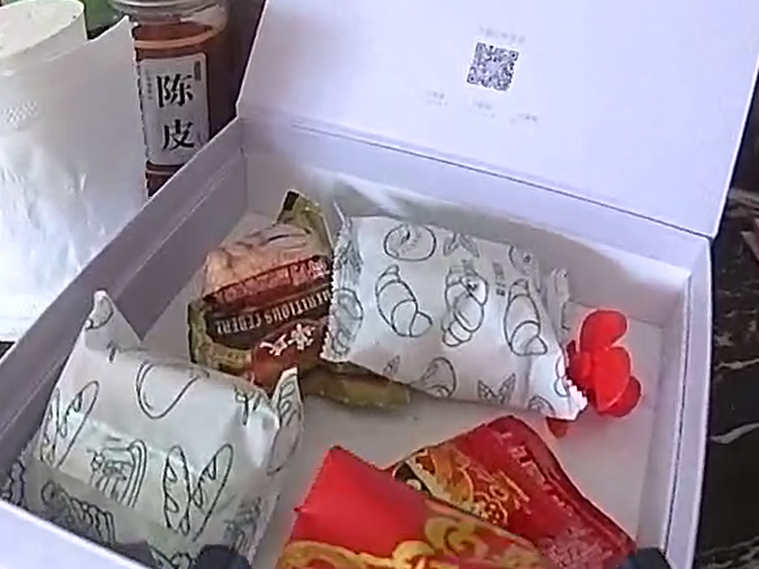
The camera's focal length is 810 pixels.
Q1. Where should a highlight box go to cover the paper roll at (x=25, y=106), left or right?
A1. left

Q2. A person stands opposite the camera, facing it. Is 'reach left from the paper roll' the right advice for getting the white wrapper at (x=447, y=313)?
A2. yes

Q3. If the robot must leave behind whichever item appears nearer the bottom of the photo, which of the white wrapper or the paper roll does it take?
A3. the paper roll

